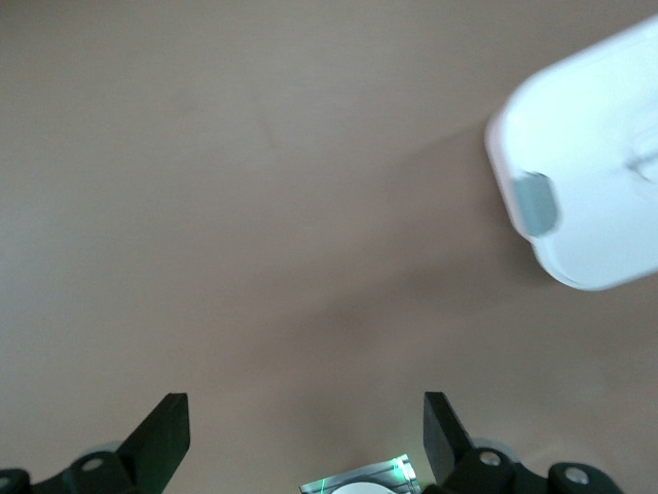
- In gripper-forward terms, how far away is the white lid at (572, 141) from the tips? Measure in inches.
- ~9.7 in.
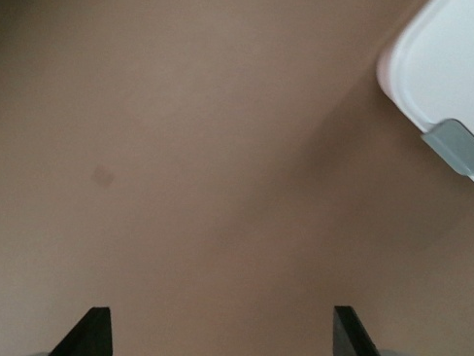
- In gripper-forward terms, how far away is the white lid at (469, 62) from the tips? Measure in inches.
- ~8.5 in.
